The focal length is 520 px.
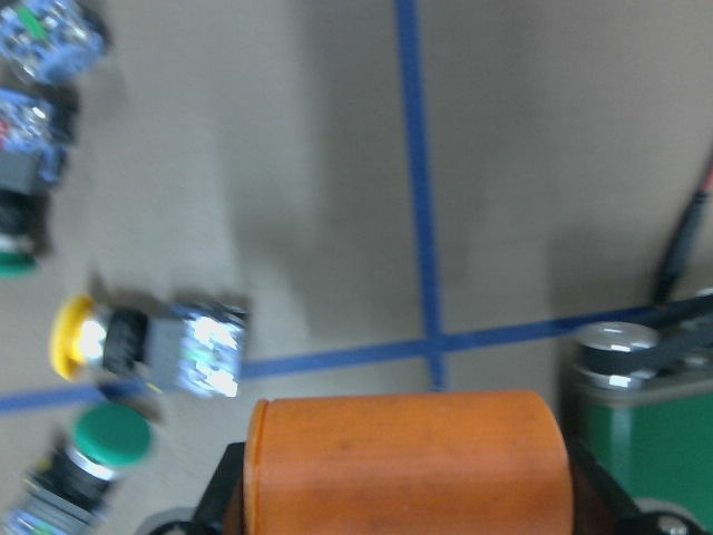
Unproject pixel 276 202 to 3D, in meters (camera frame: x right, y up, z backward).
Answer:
(-0.040, 0.032, -0.248)

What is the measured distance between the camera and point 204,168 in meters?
0.24

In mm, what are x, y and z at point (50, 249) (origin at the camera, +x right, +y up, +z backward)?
(-145, 10, -243)

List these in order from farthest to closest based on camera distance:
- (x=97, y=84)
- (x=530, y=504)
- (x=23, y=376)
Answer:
(x=23, y=376) > (x=97, y=84) > (x=530, y=504)

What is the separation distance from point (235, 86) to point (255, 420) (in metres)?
0.16

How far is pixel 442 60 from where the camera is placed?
0.791 ft

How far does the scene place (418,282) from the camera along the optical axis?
26.3cm

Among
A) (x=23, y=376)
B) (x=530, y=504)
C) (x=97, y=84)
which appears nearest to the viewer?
(x=530, y=504)

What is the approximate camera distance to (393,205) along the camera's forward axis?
0.832 feet

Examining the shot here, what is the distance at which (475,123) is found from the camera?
249 millimetres

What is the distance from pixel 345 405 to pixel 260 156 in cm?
14.2

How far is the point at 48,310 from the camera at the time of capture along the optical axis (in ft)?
0.82

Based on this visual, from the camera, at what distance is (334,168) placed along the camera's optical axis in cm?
24.7

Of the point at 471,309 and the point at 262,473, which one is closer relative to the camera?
the point at 262,473

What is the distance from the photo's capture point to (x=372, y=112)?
243 mm

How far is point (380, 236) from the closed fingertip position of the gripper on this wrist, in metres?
0.12

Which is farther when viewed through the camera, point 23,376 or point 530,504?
point 23,376

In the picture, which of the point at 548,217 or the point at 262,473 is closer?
the point at 262,473

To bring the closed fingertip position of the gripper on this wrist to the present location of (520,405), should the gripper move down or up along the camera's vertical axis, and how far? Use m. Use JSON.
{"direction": "up", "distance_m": 0.021}

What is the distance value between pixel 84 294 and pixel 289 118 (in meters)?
0.13

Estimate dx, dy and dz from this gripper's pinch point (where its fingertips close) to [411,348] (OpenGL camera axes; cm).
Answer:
(1.5, 1.6, -10.9)

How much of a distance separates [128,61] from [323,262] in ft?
0.41

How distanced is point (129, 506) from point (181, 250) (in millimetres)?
143

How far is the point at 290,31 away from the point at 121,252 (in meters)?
0.13

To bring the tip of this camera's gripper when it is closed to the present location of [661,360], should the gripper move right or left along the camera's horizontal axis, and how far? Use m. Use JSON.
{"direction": "right", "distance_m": 0.109}

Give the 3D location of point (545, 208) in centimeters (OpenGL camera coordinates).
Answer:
(9.4, 3.1, -26.0)

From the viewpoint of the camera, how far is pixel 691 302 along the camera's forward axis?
238mm
